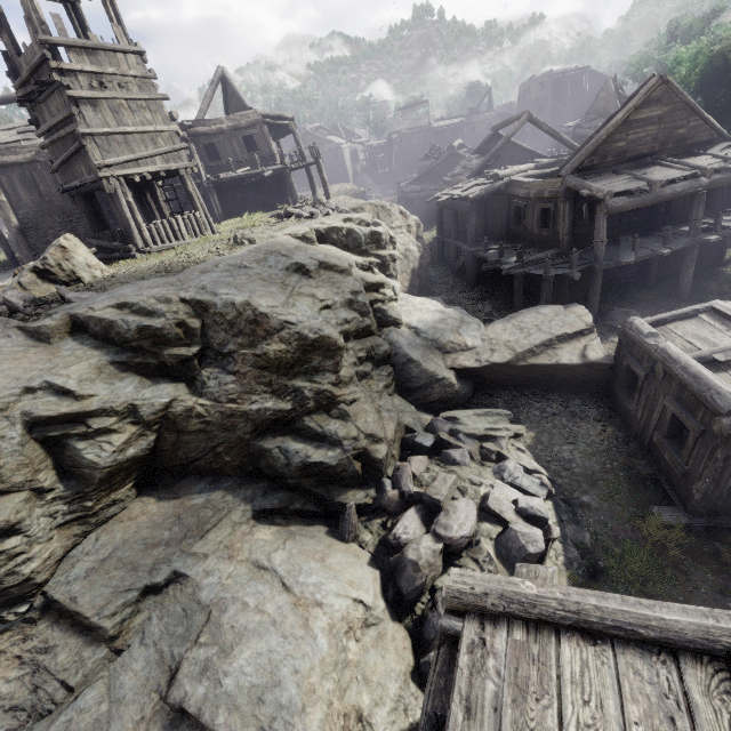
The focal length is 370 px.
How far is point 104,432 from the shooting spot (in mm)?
7137

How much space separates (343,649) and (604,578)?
5.61 m

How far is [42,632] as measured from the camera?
657cm

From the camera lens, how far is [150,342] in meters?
8.06

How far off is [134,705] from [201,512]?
3226 mm

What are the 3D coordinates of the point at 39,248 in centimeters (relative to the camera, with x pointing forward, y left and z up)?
(2006, 1790, 643)

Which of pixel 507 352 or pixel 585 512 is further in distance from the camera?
pixel 507 352

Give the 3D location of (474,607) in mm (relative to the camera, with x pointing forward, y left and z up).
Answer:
(3715, -1109, -2455)

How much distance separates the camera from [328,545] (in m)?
8.37

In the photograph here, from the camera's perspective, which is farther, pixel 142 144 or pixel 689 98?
pixel 689 98

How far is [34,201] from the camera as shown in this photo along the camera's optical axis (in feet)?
63.7

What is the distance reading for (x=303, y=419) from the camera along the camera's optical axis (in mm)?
9055

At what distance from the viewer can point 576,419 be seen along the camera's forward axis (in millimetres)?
11727

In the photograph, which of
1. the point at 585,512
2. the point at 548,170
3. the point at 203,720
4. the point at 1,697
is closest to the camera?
the point at 203,720

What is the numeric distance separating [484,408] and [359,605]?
7834 mm

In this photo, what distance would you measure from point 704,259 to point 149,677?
27364 millimetres

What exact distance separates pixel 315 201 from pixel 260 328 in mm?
13490

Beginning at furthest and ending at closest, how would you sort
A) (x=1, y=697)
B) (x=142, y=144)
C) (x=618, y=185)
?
(x=618, y=185) → (x=142, y=144) → (x=1, y=697)

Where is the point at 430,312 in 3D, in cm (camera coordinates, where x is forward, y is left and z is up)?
(1587, -280, 231)

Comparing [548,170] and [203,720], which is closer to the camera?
[203,720]

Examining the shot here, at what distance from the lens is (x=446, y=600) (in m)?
3.85

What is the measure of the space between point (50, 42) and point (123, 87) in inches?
81.1

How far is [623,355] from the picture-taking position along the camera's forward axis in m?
11.1
